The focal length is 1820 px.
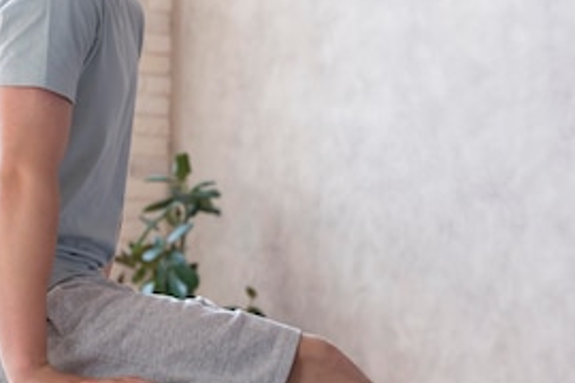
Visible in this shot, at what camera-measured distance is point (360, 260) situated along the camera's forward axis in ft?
15.4

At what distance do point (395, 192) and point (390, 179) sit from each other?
36 mm

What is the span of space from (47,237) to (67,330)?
119 millimetres

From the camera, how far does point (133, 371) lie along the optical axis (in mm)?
2121

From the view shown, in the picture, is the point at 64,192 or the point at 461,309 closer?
the point at 64,192

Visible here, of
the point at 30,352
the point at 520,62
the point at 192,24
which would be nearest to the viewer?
the point at 30,352

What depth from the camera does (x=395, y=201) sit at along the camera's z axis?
459 cm

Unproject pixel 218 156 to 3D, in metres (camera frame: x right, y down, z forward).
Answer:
(-0.20, -0.10, 5.17)

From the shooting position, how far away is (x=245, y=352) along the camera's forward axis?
6.93ft

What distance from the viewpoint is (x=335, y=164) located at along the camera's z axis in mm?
4773

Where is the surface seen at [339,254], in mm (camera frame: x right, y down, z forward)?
(136, 164, 4753)

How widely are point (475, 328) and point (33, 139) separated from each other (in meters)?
2.36

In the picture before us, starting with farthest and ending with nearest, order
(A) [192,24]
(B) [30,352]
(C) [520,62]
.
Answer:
1. (A) [192,24]
2. (C) [520,62]
3. (B) [30,352]

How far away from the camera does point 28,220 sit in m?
2.13

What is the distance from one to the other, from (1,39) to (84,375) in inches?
16.5

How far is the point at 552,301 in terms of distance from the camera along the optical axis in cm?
416

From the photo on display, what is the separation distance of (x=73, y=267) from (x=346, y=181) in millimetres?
2493

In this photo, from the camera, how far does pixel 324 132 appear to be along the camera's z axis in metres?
4.81

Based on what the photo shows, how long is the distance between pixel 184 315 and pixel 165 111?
3229 millimetres

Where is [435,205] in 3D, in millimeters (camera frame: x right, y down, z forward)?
(364, 34, 4476)

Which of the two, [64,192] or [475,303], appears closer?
[64,192]

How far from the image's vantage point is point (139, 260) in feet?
15.9
